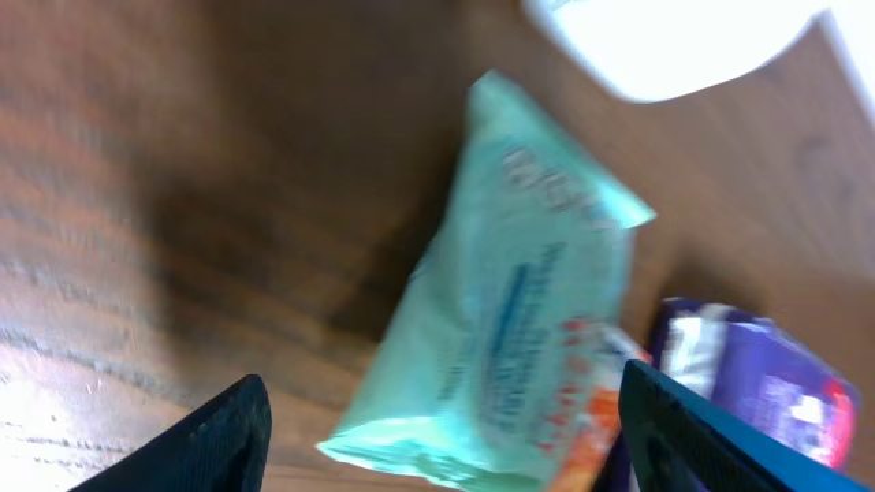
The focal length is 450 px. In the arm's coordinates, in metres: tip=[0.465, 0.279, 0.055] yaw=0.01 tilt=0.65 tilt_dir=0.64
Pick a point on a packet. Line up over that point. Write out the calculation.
Packet: pixel (466, 410)
Where the gripper would land: (381, 370)
Error right in the picture ≈ 0.019 m
Error up in the picture ≈ -0.011 m
Picture right, in the arm's axes = (cos(yaw), sin(yaw)) = (cos(0.01), sin(0.01)) = (1.000, 0.010)
Picture up, in the arm's axes = (-sin(yaw), cos(yaw)) = (-0.010, 1.000)
Move = error right × picture right + error up × picture up = 0.019 × (1.000, 0.010) + (-0.011) × (-0.010, 1.000) = (0.019, -0.011) m
New position = tip + move = (0.465, 0.279) + (0.019, -0.011) = (0.484, 0.268) m
Distance to move = √(0.019² + (-0.011)²) = 0.022 m
Lined up before the move (within 0.02 m)? 0.022 ≥ 0.02, so no
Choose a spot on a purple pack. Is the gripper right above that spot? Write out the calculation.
Purple pack: pixel (721, 349)
Where the gripper would land: (381, 370)
Error right in the picture ≈ 0.171 m
Error up in the picture ≈ -0.021 m (measured in the arm's xy plane; from this camera angle, the point appears above the landing spot)
Picture right, in the arm's axes = (cos(yaw), sin(yaw)) = (cos(0.01), sin(0.01)) = (1.000, 0.010)
Picture up, in the arm's axes = (-sin(yaw), cos(yaw)) = (-0.010, 1.000)
Move = error right × picture right + error up × picture up = 0.171 × (1.000, 0.010) + (-0.021) × (-0.010, 1.000) = (0.171, -0.019) m
New position = tip + move = (0.465, 0.279) + (0.171, -0.019) = (0.636, 0.260) m
Distance to move = √(0.171² + (-0.019)²) = 0.172 m
Lined up (within 0.02 m)? 0.172 ≥ 0.02, so no
